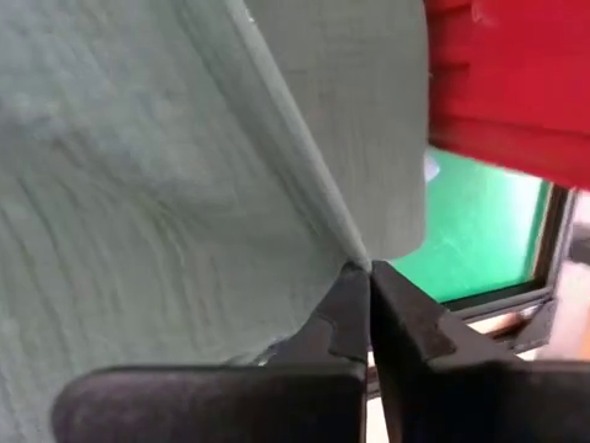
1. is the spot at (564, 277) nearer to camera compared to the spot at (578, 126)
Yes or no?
No
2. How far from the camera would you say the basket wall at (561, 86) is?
17.4cm
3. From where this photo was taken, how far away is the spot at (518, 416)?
3.5cm
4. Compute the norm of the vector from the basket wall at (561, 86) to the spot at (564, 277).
33.2cm
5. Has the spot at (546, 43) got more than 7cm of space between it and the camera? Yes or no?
Yes
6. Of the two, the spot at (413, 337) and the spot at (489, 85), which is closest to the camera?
The spot at (413, 337)
